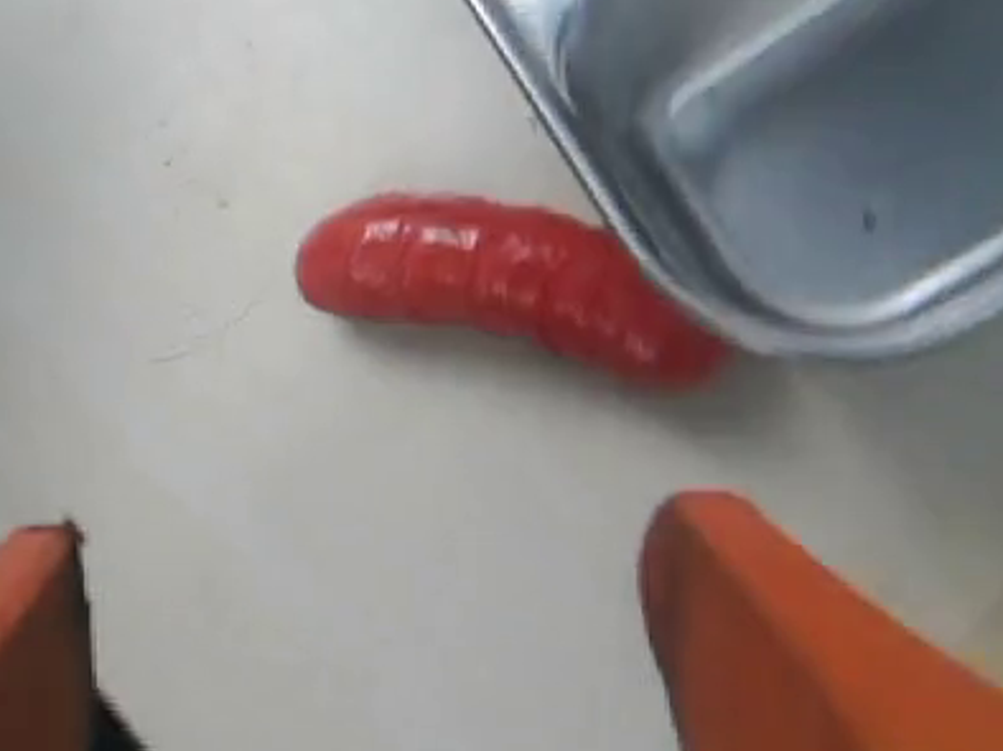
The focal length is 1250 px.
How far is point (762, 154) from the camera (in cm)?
26.3
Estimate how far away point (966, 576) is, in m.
0.235
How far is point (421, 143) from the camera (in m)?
0.292
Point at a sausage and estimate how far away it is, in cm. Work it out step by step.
Pixel: (502, 283)
Edge pixels: (505, 335), (536, 206)
Size in pixels = √((536 − 505)² + (335 − 206)²) = 133 px
True size ≈ 2.7 cm
Distance from the camera = focal length × true size / size in pixels = 1250 × 2.7 / 133 = 25.4 cm
